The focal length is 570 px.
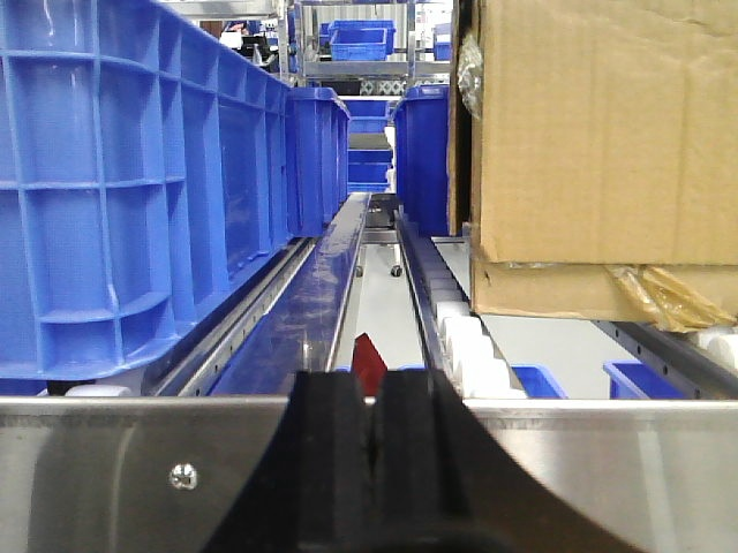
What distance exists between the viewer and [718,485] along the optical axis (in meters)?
0.207

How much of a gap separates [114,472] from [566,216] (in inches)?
10.40

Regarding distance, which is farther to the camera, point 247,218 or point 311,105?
point 311,105

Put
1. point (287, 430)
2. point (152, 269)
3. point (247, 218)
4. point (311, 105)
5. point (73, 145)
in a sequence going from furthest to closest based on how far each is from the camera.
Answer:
point (311, 105)
point (247, 218)
point (152, 269)
point (73, 145)
point (287, 430)

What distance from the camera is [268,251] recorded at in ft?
1.752

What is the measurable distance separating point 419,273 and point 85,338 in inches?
11.45

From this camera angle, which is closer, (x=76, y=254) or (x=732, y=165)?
(x=76, y=254)

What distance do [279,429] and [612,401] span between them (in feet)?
0.512

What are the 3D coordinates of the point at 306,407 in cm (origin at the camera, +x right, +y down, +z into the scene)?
(-1.0, 2.6, 9.7)

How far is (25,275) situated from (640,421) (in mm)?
246

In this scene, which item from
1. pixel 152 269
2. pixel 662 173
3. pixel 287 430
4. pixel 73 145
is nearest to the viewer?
pixel 287 430

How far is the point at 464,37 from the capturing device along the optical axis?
1.173 feet

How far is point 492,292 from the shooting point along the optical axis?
0.360 metres

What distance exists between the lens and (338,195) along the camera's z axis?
0.836 meters

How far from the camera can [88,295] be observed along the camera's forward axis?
0.810 ft

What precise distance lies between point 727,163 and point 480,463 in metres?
0.309

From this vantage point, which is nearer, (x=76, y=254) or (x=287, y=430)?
(x=287, y=430)

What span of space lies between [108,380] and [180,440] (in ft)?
0.253

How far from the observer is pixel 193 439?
19.8cm

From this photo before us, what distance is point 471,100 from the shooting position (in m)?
0.337

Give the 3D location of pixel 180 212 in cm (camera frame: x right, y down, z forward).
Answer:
(-9.9, -2.4, 30.3)

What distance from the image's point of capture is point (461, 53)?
34.3 cm

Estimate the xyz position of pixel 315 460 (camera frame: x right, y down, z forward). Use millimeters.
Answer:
(-8, 30, 83)
